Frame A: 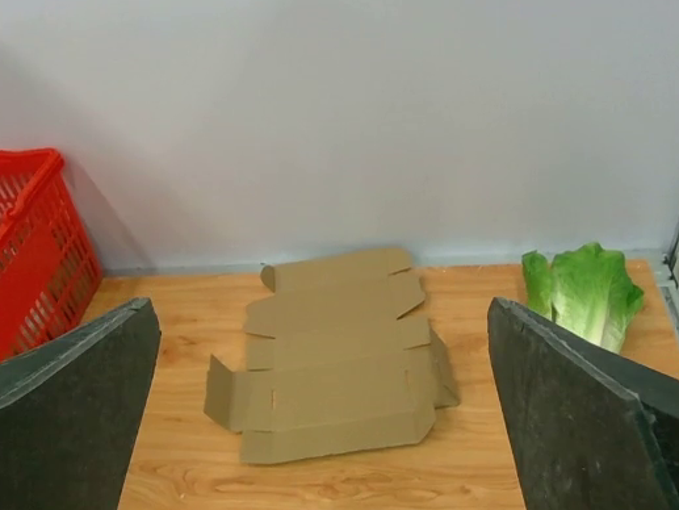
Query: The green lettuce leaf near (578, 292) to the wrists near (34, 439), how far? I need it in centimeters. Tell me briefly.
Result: The distance is about 66.0 centimeters.
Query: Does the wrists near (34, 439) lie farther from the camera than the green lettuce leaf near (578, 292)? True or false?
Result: false
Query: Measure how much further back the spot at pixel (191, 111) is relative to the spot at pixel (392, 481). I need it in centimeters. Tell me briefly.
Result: It's 11.2 centimeters deeper.
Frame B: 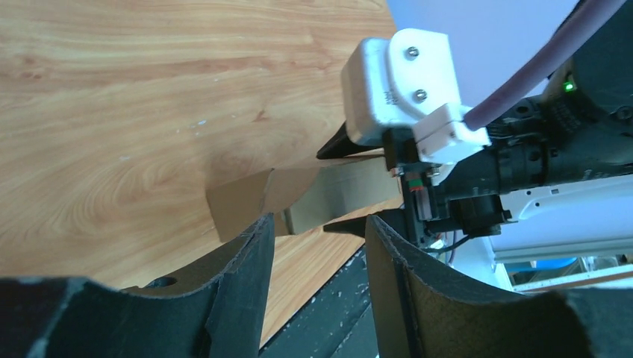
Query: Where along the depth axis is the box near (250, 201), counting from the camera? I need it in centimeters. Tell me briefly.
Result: Close to 25.6 centimeters.
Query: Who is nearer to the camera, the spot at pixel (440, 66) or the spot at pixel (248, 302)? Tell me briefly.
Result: The spot at pixel (248, 302), I think.
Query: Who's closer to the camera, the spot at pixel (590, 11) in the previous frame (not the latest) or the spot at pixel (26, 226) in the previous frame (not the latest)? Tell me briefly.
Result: Looks like the spot at pixel (590, 11) in the previous frame (not the latest).
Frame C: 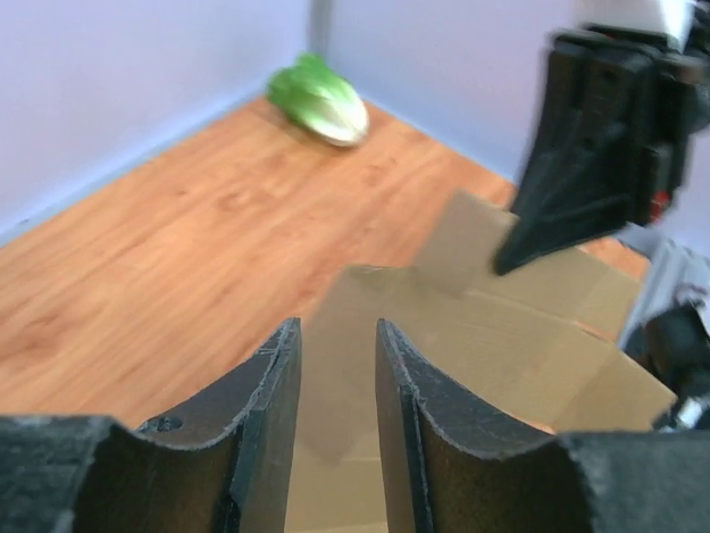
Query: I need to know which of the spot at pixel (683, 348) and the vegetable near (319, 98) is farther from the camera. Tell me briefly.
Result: The vegetable near (319, 98) is farther.
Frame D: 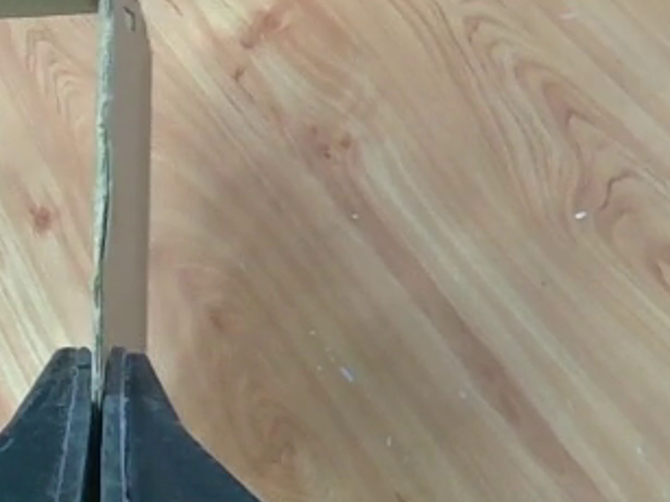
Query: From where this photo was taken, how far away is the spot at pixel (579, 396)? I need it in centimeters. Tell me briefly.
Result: Close to 45.7 centimeters.
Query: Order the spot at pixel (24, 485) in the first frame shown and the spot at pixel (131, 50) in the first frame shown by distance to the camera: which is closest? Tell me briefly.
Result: The nearer one is the spot at pixel (24, 485) in the first frame shown.
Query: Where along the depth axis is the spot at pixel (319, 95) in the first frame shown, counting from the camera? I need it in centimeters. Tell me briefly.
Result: I'd say 71.1 centimeters.
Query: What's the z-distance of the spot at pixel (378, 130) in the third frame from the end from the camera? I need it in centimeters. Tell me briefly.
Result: Roughly 13.0 centimeters from the viewpoint.
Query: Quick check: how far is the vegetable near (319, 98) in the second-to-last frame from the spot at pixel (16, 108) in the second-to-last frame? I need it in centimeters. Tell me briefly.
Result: It comes to 40.9 centimeters.
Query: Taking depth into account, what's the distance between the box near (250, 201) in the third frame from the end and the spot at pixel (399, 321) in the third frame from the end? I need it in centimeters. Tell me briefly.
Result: Somewhere around 19.0 centimeters.
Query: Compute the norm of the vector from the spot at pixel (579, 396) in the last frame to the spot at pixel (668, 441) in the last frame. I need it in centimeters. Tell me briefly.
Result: My estimate is 3.9 centimeters.
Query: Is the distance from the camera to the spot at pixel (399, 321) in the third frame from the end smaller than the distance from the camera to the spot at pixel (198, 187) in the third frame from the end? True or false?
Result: true
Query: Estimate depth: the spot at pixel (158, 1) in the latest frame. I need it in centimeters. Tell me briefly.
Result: Looks like 57.1 centimeters.
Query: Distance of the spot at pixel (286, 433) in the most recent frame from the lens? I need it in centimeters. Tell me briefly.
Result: The spot at pixel (286, 433) in the most recent frame sits about 46.7 centimeters away.
